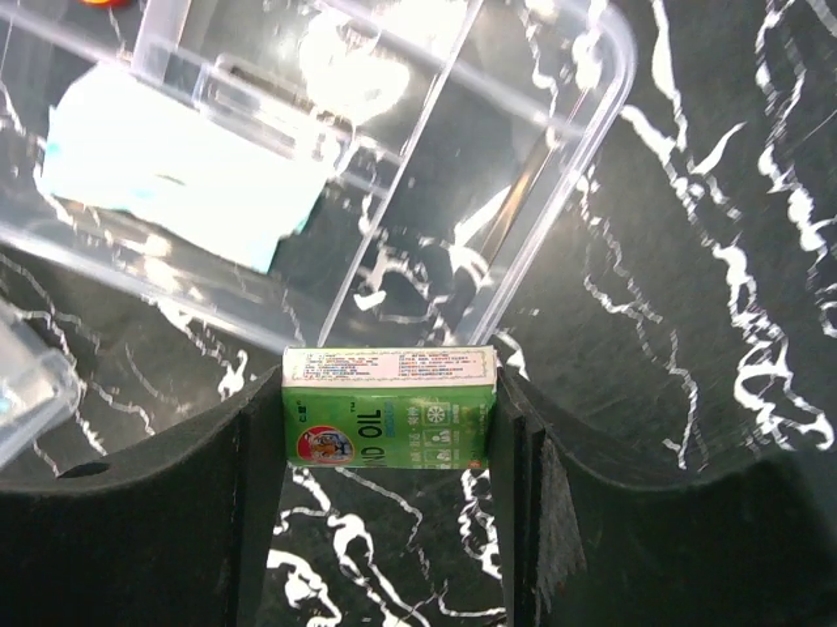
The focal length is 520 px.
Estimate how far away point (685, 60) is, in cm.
19.1
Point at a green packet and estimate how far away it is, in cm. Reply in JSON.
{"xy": [385, 408], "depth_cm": 12.8}
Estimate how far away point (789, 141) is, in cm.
20.3
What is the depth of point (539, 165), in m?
0.202
